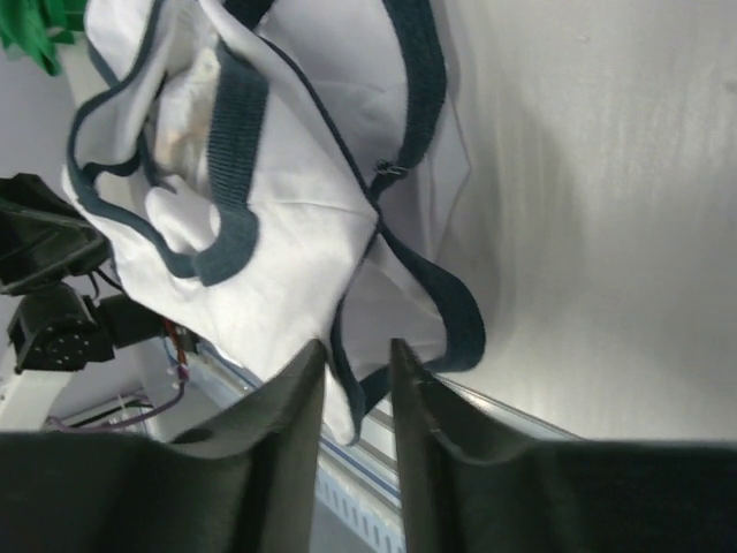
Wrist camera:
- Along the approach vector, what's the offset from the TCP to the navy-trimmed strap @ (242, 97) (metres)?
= 0.053
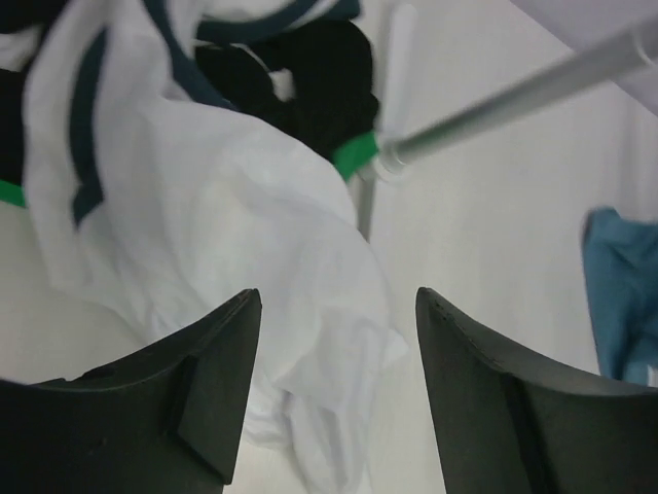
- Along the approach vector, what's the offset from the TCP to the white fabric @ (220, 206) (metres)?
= 0.088
